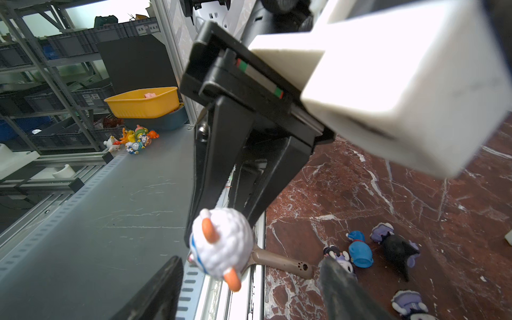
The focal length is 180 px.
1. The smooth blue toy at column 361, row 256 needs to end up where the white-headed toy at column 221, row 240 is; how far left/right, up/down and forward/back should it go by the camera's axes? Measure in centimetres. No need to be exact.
left: 17 centimetres / up: 9 centimetres / back: 18 centimetres
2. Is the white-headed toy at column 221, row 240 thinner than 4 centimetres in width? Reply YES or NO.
YES
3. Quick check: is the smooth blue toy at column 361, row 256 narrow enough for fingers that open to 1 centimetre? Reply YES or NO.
NO
